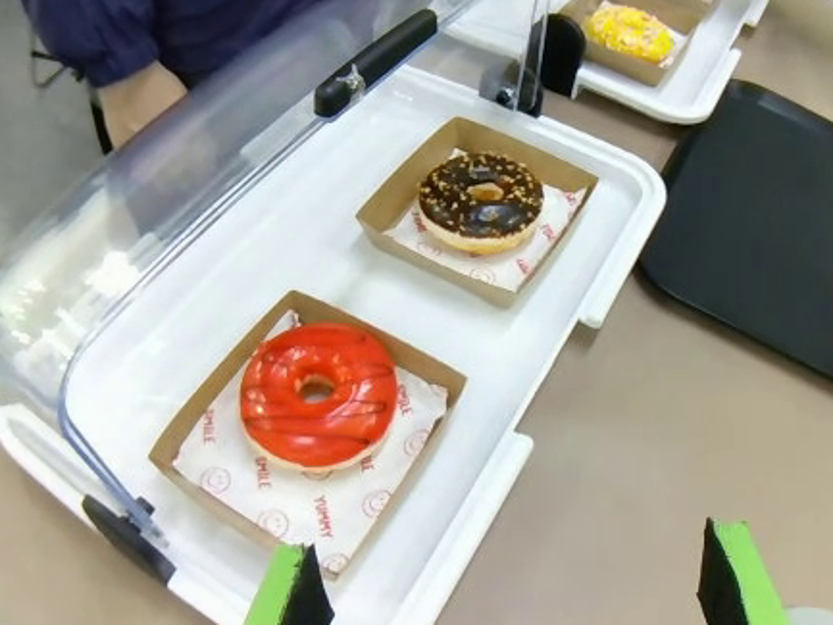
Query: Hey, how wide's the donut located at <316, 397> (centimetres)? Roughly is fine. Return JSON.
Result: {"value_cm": 9}
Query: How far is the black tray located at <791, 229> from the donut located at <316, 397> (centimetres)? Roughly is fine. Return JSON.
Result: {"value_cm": 43}
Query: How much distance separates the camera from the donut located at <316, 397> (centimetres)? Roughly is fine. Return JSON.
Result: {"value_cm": 40}
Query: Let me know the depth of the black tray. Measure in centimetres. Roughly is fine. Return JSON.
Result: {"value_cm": 57}
